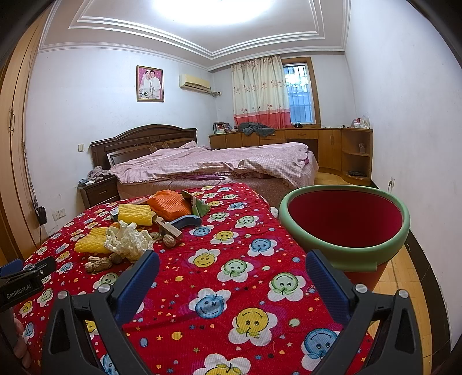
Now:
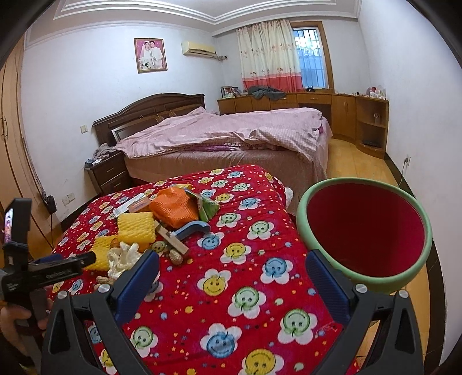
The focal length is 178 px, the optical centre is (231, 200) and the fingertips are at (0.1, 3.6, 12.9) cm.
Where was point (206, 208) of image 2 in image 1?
[198, 206]
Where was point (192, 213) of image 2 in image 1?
[186, 208]
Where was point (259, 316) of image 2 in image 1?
[247, 280]
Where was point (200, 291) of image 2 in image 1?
[191, 265]
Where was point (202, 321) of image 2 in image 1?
[191, 287]
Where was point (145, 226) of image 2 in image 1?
[144, 211]
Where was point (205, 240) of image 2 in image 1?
[196, 230]
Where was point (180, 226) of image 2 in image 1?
[175, 218]
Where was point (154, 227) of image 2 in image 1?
[152, 214]
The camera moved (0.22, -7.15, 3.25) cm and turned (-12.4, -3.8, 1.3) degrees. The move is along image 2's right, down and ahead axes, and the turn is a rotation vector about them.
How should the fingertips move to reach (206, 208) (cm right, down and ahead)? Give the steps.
Same point in image 1: (198, 206)
Lens distortion: small
Without the rotation = (198, 206) rotated by (12.4, 3.8, -1.3) degrees = (209, 168)
Disparity in y = 168 - 208 = -40 px
Pixels from centre = 168 - 200 = -32 px
Depth = (focal length * move down - pixels from centre * move ahead) / disparity = (178 * (-7.15) - (-32) * 3.25) / (-40) = (-1272.7 - (-104)) / (-40) = -1168.7 / (-40) = 29.2 cm
Right of the camera = (x - centre x) * depth / focal length = (206 - 231) * 29.2 / 178 = -4.1 cm
Down from the camera = (y - centre y) * depth / focal length = (208 - 200) * 29.2 / 178 = 1.3 cm
Offset = (right, down, depth) - fingertips = (-4.1, 1.3, 29.2) - (0.1, 3.6, 12.9) = (-4.2, -2.3, 16.3) cm
Is that point where the fingertips would close? no
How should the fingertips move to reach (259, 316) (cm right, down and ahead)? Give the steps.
Same point in image 1: (247, 280)
Lens distortion: too large to triangulate
Depth ≈ 14.6 cm
Right of the camera ≈ 2.7 cm
Down from the camera ≈ 11.4 cm
Offset = (right, down, depth) - fingertips = (2.7, 11.4, 14.6) - (0.1, 3.6, 12.9) = (2.6, 7.8, 1.7) cm
Is that point where the fingertips would close? no
